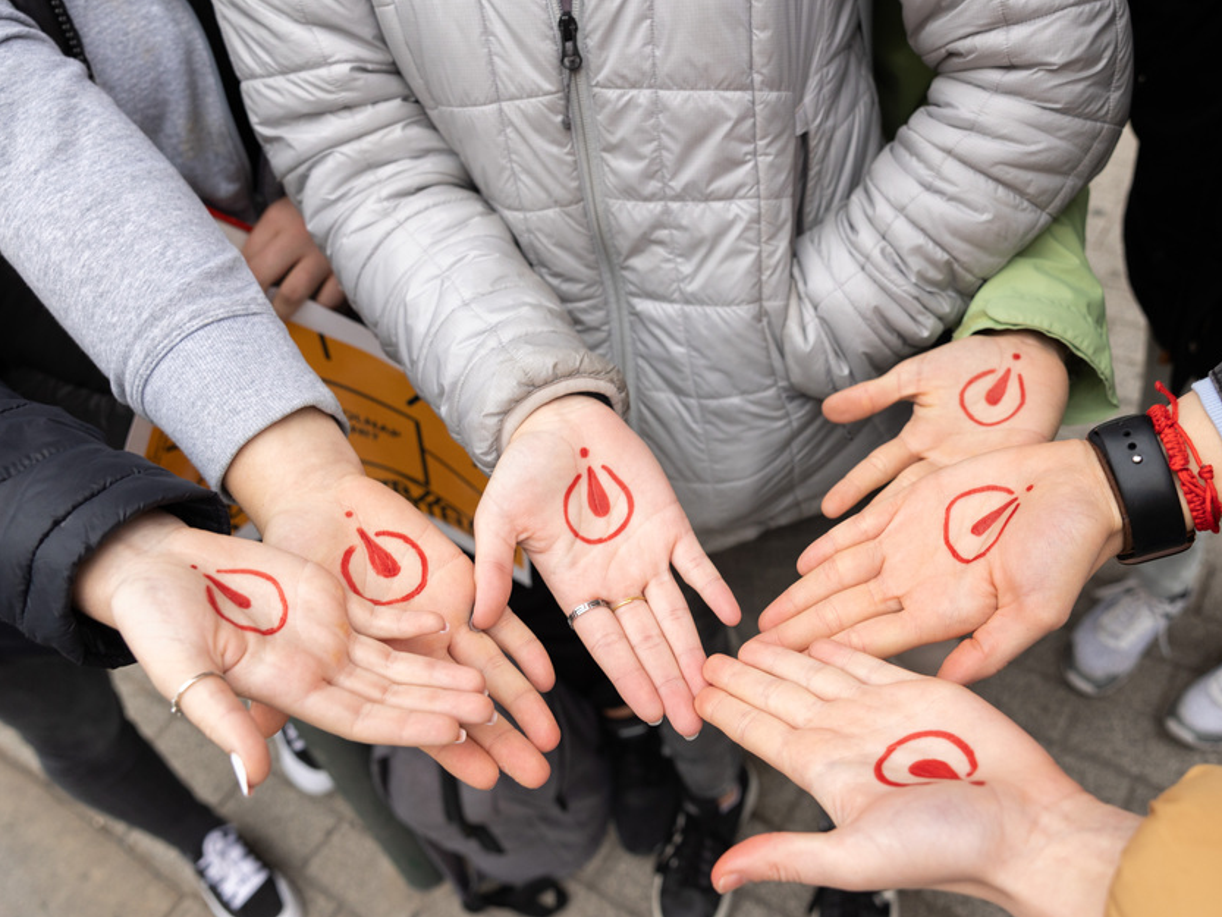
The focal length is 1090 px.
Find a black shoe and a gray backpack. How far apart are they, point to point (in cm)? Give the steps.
Black shoe: at (694, 867), depth ≈ 138.8 cm
Gray backpack: at (509, 816), depth ≈ 132.5 cm
Gap in the image plane ≈ 24.2 cm
Depth gap = 138.8 - 132.5 = 6.3 cm
Straight-line distance = sqrt(gap in the image plane^2 + depth gap^2) = sqrt(24.2^2 + 6.3^2) = 25.0 cm
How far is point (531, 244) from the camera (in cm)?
94.8
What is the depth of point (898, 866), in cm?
71.1
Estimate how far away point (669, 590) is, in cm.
92.5
